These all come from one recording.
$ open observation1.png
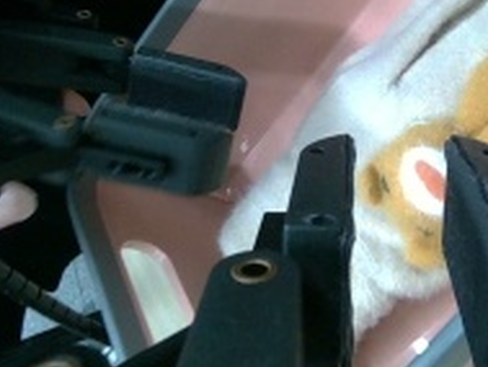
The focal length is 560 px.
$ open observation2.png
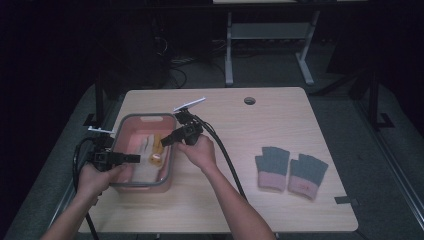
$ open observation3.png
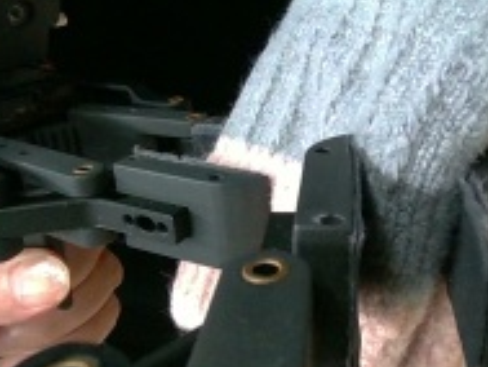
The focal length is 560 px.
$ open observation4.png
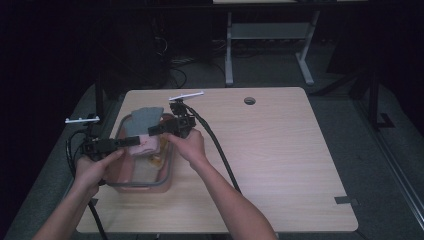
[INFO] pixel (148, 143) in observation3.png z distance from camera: 7.8 inches
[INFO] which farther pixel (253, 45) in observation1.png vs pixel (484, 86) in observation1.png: pixel (253, 45) in observation1.png
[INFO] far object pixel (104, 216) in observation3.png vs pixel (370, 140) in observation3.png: pixel (104, 216) in observation3.png
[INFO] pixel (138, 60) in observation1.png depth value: 8.0 inches
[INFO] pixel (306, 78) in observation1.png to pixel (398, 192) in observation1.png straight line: 5.2 inches
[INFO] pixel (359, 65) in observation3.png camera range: 4.2 inches
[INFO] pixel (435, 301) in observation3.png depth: 3.7 inches
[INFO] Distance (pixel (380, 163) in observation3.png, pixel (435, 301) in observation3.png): 1.0 inches
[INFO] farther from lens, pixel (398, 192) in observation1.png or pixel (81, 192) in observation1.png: pixel (81, 192) in observation1.png
